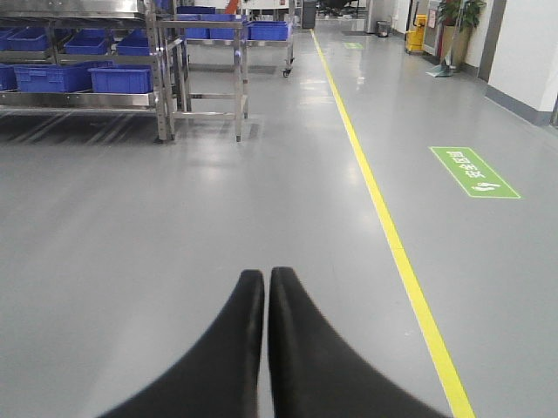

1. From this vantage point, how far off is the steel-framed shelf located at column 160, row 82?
9.2 feet.
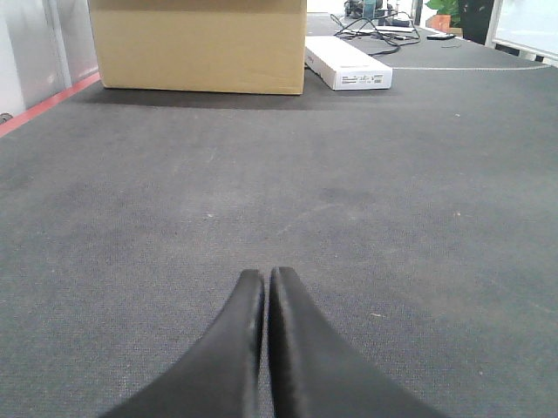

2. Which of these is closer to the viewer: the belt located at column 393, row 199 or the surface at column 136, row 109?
The belt located at column 393, row 199.
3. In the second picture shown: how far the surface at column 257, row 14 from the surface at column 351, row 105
0.9 feet.
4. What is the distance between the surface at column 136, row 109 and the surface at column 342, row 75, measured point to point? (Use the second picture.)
1.5 feet.
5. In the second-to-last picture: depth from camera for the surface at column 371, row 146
9.8 feet.
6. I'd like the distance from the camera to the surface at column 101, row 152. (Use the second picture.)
2.1 feet.
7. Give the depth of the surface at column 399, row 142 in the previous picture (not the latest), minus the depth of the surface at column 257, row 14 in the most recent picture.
7.1 feet.
